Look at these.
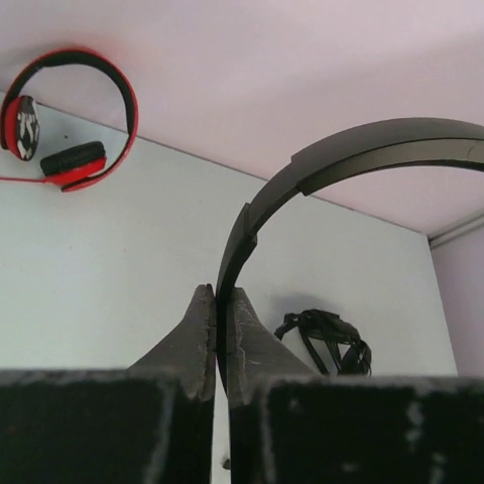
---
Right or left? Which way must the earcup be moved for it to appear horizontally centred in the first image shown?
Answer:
Right.
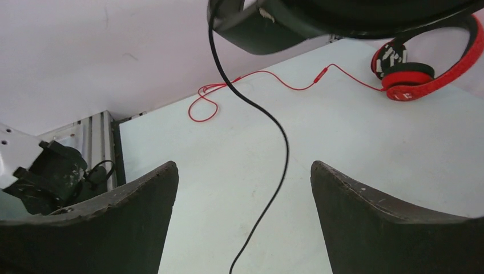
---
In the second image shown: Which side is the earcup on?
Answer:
Right.
